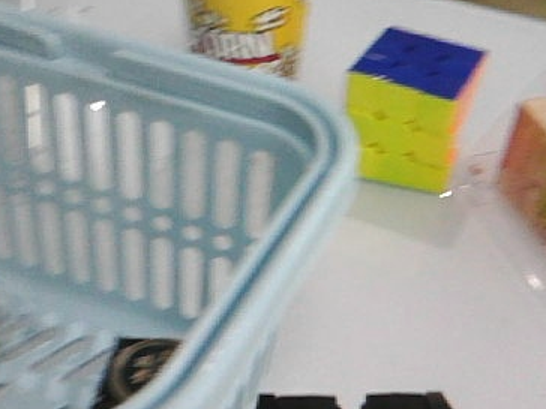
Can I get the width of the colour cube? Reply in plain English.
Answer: About 8.8 centimeters.
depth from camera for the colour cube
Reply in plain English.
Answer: I'd estimate 55.4 centimeters.
